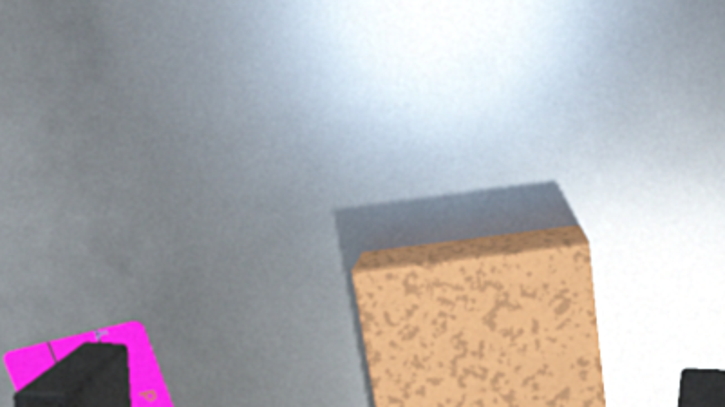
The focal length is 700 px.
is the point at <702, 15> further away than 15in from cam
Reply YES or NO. NO
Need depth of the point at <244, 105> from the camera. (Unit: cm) about 23.2cm
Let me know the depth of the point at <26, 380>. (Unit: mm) about 267mm
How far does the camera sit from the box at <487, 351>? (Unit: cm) about 21.4cm
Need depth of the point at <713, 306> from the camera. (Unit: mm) about 221mm
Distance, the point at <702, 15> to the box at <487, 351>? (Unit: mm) about 122mm
